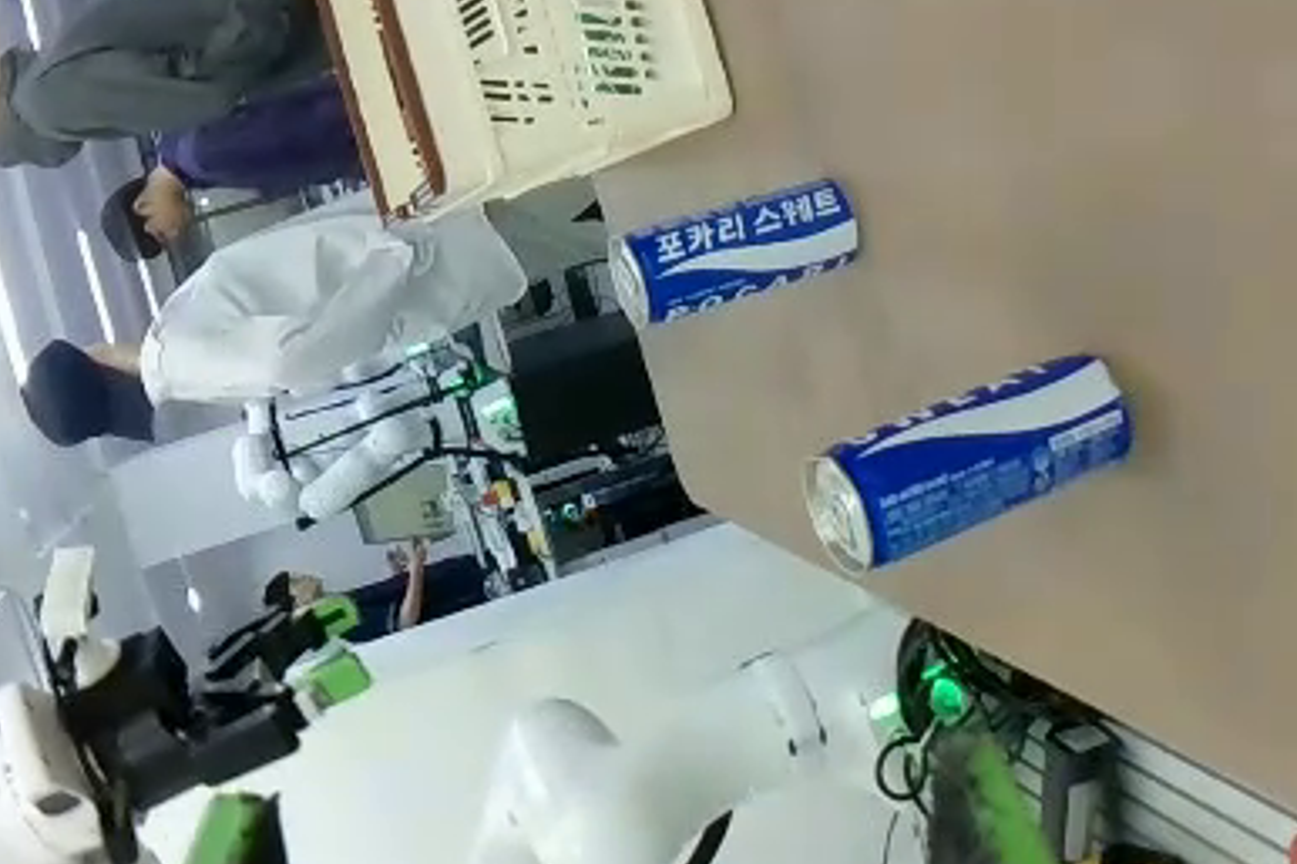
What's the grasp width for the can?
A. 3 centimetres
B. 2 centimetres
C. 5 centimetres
C. 5 centimetres

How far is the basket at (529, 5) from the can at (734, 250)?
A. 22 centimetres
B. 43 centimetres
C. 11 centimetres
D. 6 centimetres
A. 22 centimetres

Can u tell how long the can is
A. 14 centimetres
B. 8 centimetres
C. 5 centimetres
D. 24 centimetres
A. 14 centimetres

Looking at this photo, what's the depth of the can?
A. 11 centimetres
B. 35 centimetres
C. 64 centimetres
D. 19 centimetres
C. 64 centimetres

